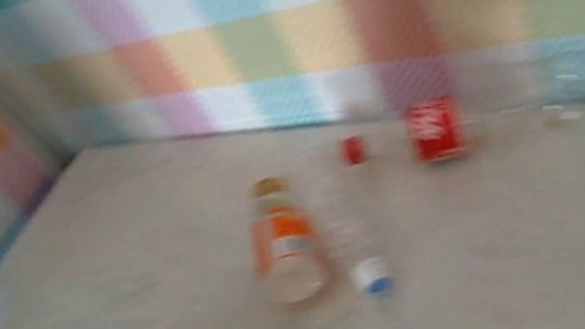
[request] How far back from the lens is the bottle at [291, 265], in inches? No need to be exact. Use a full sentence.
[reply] The bottle at [291, 265] is at a depth of 21 in.
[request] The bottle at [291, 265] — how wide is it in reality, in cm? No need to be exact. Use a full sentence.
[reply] The bottle at [291, 265] has a width of 6 cm.
